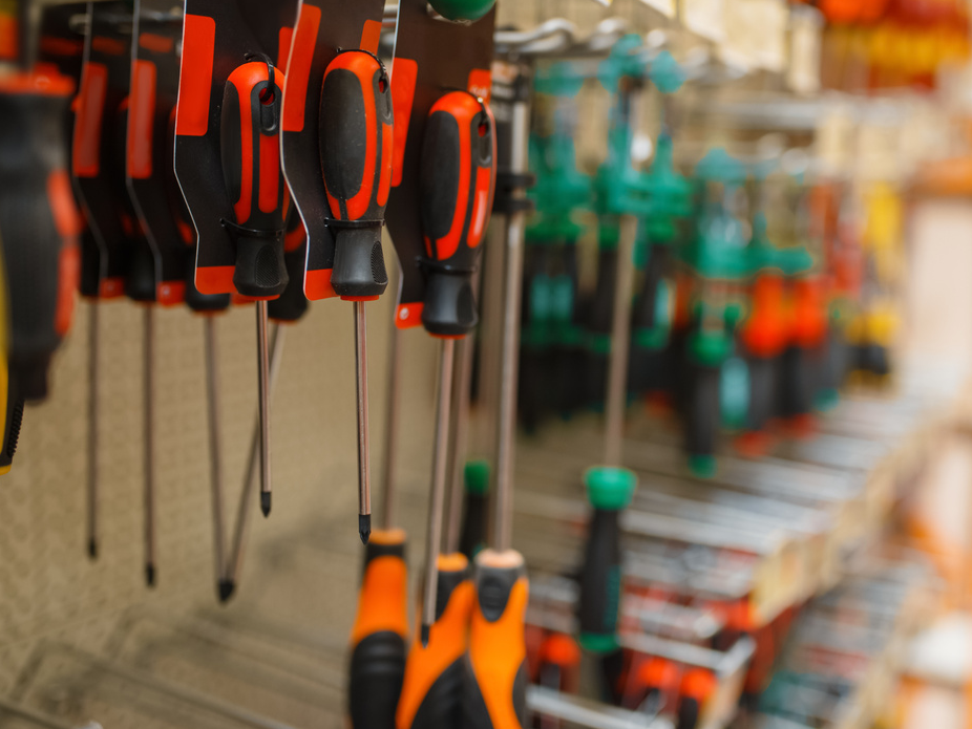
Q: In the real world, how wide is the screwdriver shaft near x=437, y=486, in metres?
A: 0.006 metres
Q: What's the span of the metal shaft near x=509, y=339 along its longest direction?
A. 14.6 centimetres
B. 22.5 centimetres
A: B.
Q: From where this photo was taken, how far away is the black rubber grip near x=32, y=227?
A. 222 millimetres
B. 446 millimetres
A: B.
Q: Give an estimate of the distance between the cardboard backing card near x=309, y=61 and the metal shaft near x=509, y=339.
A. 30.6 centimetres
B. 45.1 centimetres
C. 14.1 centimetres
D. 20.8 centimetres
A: D.
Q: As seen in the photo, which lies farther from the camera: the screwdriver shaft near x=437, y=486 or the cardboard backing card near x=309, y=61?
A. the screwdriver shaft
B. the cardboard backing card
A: A.
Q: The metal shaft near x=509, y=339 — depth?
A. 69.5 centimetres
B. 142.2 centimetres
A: A.
